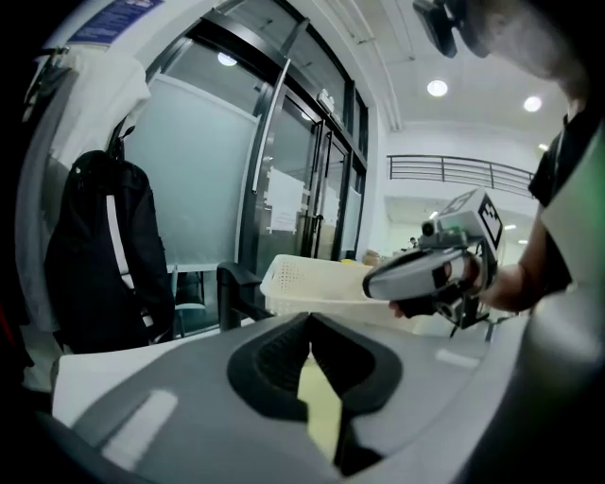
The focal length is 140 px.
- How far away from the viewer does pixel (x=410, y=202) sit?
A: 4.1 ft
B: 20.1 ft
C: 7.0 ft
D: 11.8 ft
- D
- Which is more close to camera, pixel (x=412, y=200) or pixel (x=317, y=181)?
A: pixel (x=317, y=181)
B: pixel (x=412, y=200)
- A
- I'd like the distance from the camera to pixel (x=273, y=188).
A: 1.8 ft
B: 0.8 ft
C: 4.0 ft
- C
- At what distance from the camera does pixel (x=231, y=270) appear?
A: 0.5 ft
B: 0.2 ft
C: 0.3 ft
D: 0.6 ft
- D
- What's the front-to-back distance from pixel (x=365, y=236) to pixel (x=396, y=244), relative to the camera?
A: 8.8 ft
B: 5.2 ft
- B
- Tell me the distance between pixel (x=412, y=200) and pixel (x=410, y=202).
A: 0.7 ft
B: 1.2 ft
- A
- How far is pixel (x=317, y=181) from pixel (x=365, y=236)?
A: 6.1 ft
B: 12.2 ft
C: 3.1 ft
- A
